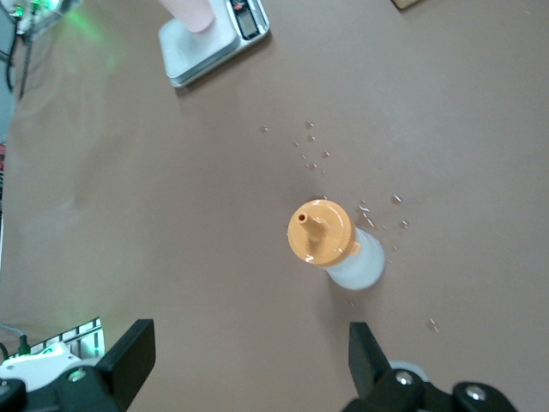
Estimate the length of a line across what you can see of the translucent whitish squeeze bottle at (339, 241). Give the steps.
Actual size ≈ 4.3 cm
Edges: (318, 265), (355, 226)
Size in the image = √((355 - 318)² + (265 - 226)²) = 54 px
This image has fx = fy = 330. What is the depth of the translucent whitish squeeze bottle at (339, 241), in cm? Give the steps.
Depth = focal length × actual size / size in the image = 330 × 4.3 / 54 = 26.3 cm
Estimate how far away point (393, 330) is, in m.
0.365
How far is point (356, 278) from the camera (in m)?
0.348
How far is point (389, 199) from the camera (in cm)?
40.8
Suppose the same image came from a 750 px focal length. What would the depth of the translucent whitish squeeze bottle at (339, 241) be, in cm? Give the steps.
Depth = focal length × actual size / size in the image = 750 × 4.3 / 54 = 59.7 cm
